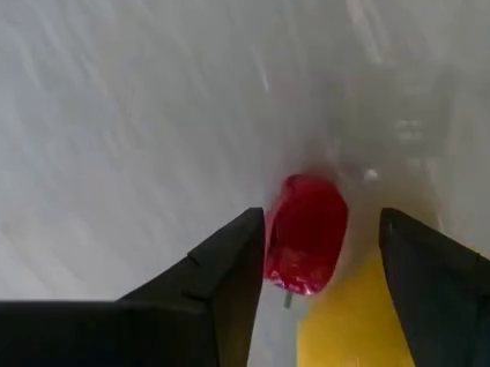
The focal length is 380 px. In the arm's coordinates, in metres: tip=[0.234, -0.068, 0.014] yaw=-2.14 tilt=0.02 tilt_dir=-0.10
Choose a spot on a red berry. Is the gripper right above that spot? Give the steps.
Red berry: pixel (305, 232)
Where the gripper would land: (326, 223)
Error right in the image ≈ -0.006 m
Error up in the image ≈ -0.002 m
Image right, in the arm's axes = (cos(yaw), sin(yaw)) = (cos(-2.14), sin(-2.14)) = (-0.539, -0.842)
Image up, in the arm's axes = (-sin(yaw), cos(yaw)) = (0.842, -0.539)
Move = error right * image right + error up * image up = -0.006 * (-0.539, -0.842) + (-0.002) * (0.842, -0.539) = (0.002, 0.006) m
Goal = tip + move = (0.234, -0.068) + (0.002, 0.006) = (0.236, -0.062) m
Length of the move = sqrt(0.002^2 + 0.006^2) = 0.006 m
Lined up (within 0.02 m)? 0.006 < 0.02, so yes
